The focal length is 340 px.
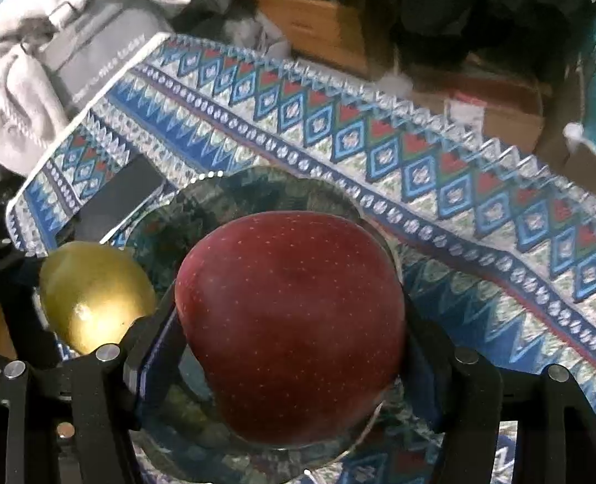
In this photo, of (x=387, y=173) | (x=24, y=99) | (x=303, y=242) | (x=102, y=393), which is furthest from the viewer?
(x=24, y=99)

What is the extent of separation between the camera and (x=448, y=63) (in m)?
0.61

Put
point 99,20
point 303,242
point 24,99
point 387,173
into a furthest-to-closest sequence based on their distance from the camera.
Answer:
1. point 99,20
2. point 24,99
3. point 387,173
4. point 303,242

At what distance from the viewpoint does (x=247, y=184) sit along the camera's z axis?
290mm

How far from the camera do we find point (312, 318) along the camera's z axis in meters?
0.07

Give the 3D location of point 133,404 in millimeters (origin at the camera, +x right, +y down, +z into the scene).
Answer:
(-37, 38, 65)

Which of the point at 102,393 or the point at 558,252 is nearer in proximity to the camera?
the point at 102,393

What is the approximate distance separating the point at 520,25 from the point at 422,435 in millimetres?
540

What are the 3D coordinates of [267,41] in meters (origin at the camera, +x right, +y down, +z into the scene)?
(-0.077, -0.521, 0.778)

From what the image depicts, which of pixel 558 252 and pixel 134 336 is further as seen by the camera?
pixel 558 252

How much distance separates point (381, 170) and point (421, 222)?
0.06 metres

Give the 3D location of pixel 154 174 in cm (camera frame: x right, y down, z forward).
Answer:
(-16.2, -7.4, 35.5)

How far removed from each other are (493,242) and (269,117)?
24.7cm

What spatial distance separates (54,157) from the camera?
1.307 ft

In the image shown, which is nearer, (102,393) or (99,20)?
(102,393)

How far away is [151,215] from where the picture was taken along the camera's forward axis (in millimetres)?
286

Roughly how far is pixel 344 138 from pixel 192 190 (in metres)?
0.14

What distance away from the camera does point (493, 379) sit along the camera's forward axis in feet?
0.22

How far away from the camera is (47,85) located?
36.4 centimetres

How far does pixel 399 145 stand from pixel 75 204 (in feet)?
1.27

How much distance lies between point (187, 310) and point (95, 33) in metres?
0.54

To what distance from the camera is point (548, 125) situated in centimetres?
45.3

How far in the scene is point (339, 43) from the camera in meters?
0.70
